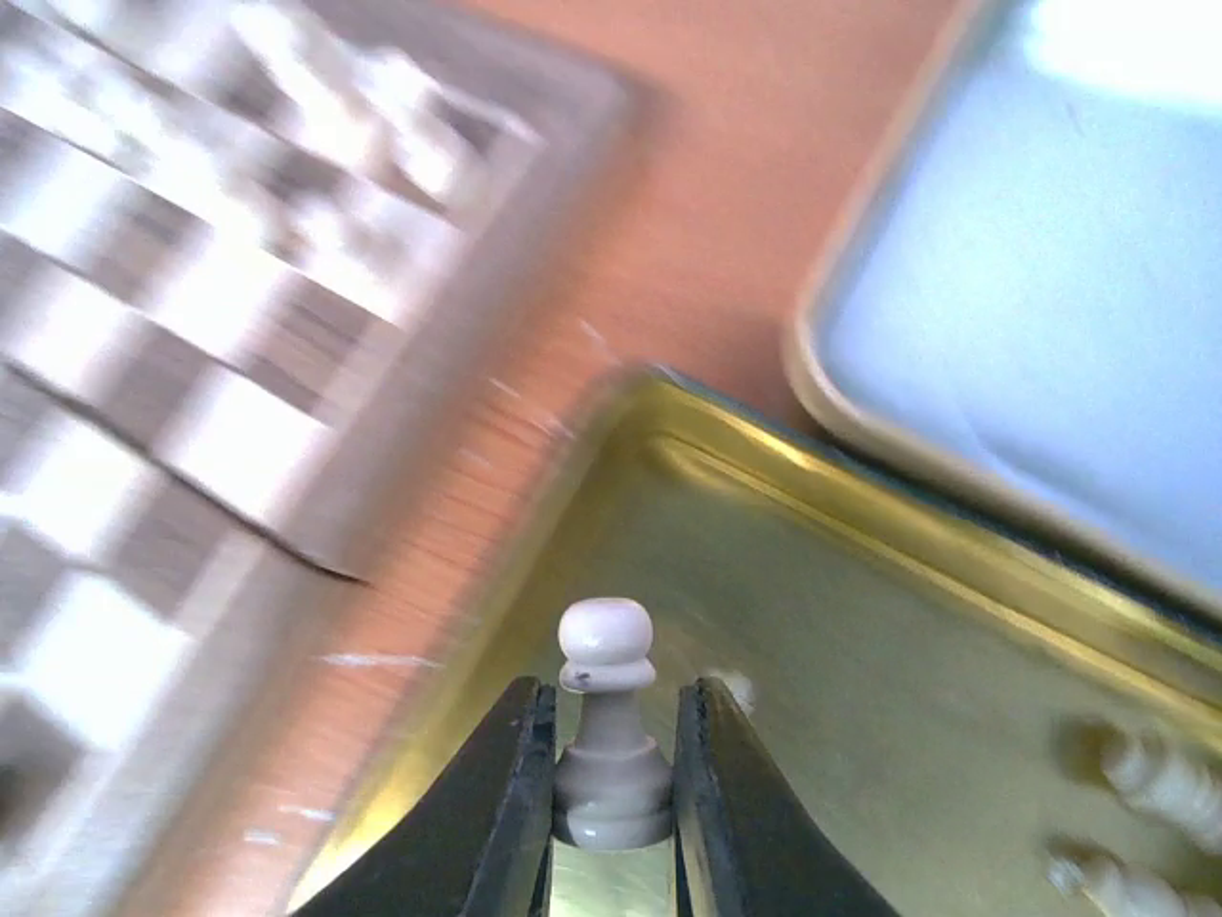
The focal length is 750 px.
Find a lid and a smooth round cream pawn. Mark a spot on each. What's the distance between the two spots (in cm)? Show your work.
Lid: at (1007, 333), depth ≈ 18.5 cm
Smooth round cream pawn: at (613, 774), depth ≈ 8.3 cm
Gap in the image plane ≈ 11.8 cm
Depth gap = 18.5 - 8.3 = 10.2 cm
Total distance = √(gap in the image plane² + depth gap²) = √(11.8² + 10.2²) = 15.6 cm
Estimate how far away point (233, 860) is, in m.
0.18
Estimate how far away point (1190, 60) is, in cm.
19.6
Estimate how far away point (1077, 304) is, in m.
0.18
